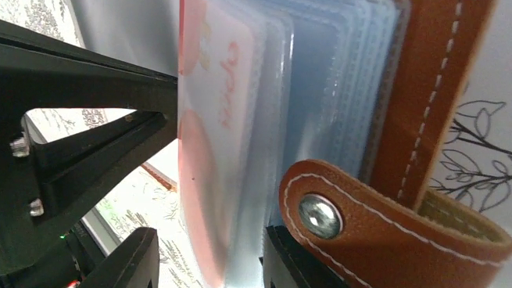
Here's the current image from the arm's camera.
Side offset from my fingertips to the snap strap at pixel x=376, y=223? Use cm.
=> For the snap strap at pixel x=376, y=223: 2.8 cm to the right.
